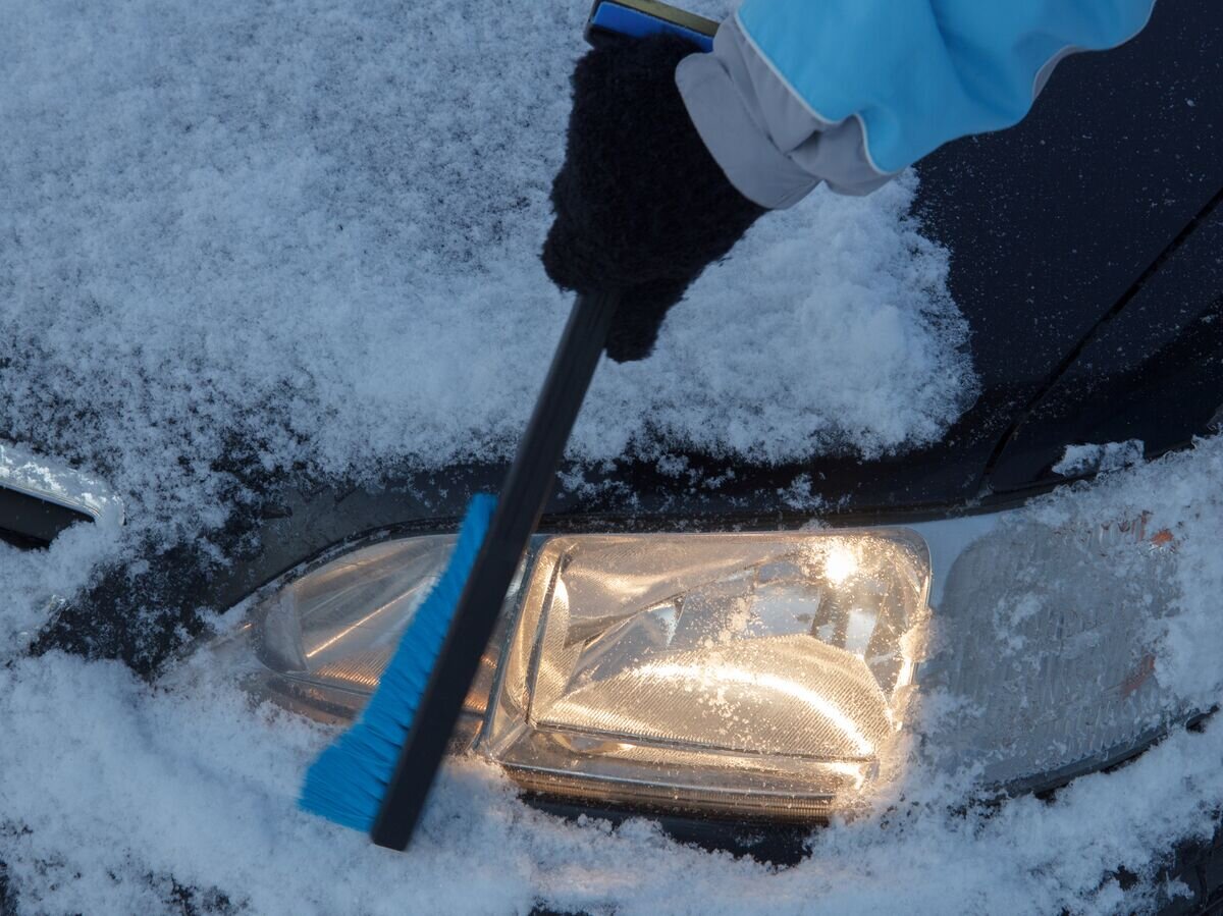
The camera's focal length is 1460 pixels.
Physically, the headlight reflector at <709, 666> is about 19.6 centimeters in length.
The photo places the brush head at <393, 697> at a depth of 68.1 centimeters.
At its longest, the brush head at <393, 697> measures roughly 16.9 centimeters.
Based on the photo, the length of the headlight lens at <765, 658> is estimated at 42.9 centimeters.
